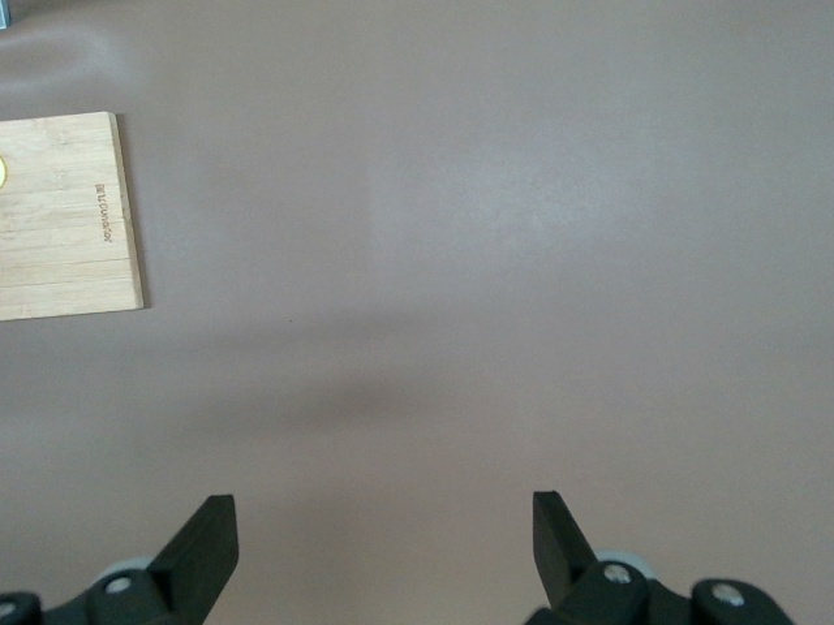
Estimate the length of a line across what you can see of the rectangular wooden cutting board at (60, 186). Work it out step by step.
Physical size ≈ 23.7 cm
Edges: (55, 117), (71, 314)
Size in the image = sqrt((71 - 55)^2 + (314 - 117)^2) = 198 px
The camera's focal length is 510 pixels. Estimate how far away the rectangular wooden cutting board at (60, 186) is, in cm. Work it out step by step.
Depth = focal length * physical size / size in the image = 510 * 23.7 / 198 = 61.0 cm
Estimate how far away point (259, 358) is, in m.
0.637
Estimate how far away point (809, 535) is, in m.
0.628
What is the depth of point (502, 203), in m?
0.598
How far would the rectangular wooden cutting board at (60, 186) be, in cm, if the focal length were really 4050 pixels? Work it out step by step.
Depth = focal length * physical size / size in the image = 4050 * 23.7 / 198 = 484.8 cm
